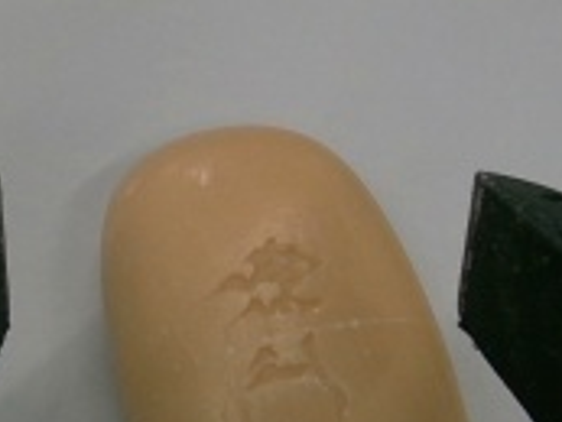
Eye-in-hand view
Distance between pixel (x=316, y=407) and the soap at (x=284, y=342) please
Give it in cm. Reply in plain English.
The distance of pixel (x=316, y=407) from the soap at (x=284, y=342) is about 1.2 centimeters.
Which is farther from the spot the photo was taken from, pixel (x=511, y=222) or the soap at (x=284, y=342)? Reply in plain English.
Ranking pixel (x=511, y=222) and the soap at (x=284, y=342) by depth, the farther comes out as the soap at (x=284, y=342).
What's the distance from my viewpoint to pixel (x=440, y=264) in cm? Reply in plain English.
From the viewpoint of this photo, pixel (x=440, y=264) is 16.1 centimeters away.
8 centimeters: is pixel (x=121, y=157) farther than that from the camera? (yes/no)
yes
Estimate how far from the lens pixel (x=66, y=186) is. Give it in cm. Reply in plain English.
By my estimate, pixel (x=66, y=186) is 15.2 centimeters from the camera.
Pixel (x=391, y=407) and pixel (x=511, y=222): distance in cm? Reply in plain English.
A string stretched from pixel (x=391, y=407) to pixel (x=511, y=222) would measure 4.3 centimeters.
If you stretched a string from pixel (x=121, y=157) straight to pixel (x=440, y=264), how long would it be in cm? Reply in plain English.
Pixel (x=440, y=264) lies at a distance from pixel (x=121, y=157) of about 7.4 centimeters.
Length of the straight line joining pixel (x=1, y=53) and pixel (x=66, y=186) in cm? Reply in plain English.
Measured point to point, pixel (x=1, y=53) and pixel (x=66, y=186) are 4.2 centimeters apart.
